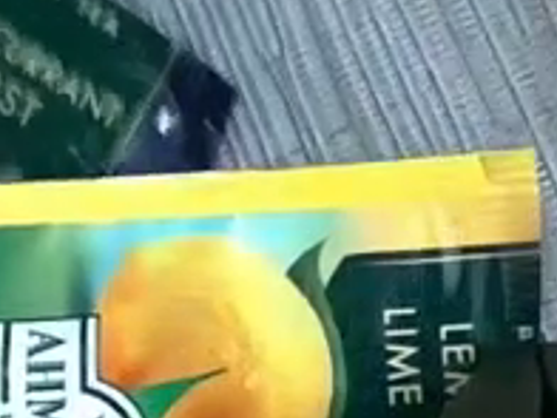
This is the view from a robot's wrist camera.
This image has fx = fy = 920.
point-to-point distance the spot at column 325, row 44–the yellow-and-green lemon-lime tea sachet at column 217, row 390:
0.042 m.
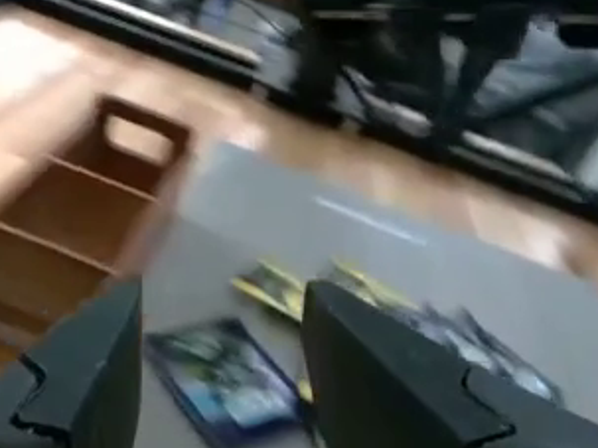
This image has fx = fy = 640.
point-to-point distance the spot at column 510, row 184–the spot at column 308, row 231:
0.341 m.
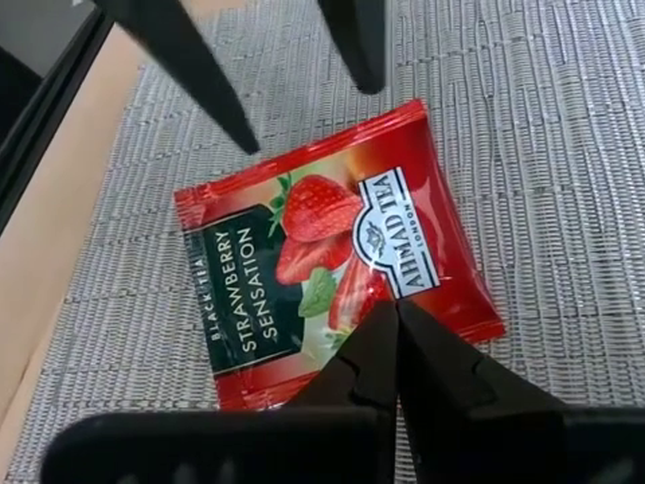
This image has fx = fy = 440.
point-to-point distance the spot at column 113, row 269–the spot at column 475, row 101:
0.202 m.
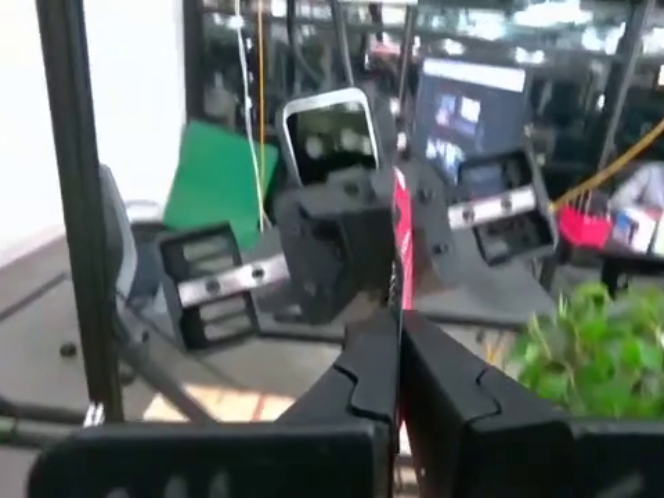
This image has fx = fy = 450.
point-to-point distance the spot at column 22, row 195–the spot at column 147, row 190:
0.779 m.
